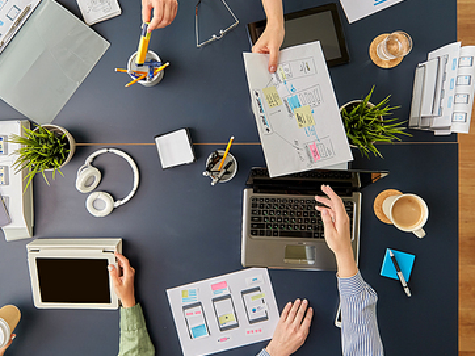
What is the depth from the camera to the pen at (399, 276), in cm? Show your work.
Opposite edges: (389, 250), (410, 297)
True size across the view: about 17.5 cm
Size in pixels = sqrt((410 - 389)^2 + (297 - 250)^2) = 51 px
Focal length: about 330 px
Distance = focal length * true size / size in pixels = 330 * 17.5 / 51 = 113.2 cm
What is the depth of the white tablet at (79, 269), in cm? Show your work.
Opposite edges: (26, 250), (121, 250)
True size across the view: about 33.1 cm
Size in pixels = 121 - 26 = 95 px
Distance = focal length * true size / size in pixels = 330 * 33.1 / 95 = 115.0 cm
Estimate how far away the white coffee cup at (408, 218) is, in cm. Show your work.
Opposite edges: (382, 210), (429, 210)
True size across the view: about 15.5 cm
Size in pixels = 429 - 382 = 47 px
Distance = focal length * true size / size in pixels = 330 * 15.5 / 47 = 108.8 cm
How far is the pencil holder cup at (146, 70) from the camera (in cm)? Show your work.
Opposite edges: (127, 65), (168, 65)
True size across the view: about 14.4 cm
Size in pixels = 168 - 127 = 41 px
Distance = focal length * true size / size in pixels = 330 * 14.4 / 41 = 115.9 cm
